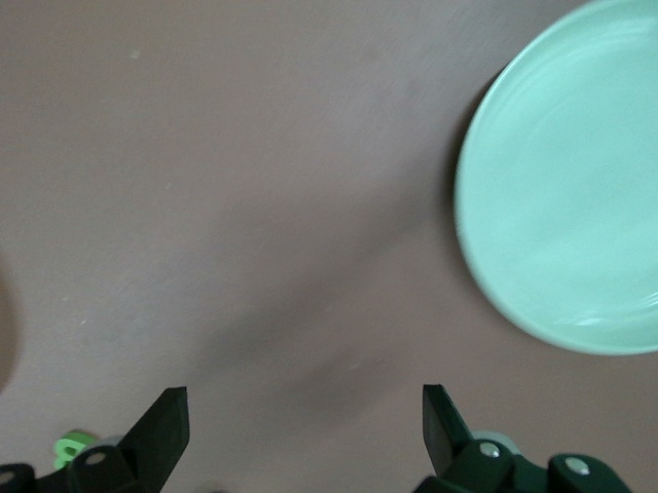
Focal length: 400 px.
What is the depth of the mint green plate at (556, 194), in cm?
22.5
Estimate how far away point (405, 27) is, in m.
0.231
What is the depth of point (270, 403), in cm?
28.4
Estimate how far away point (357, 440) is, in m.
0.286
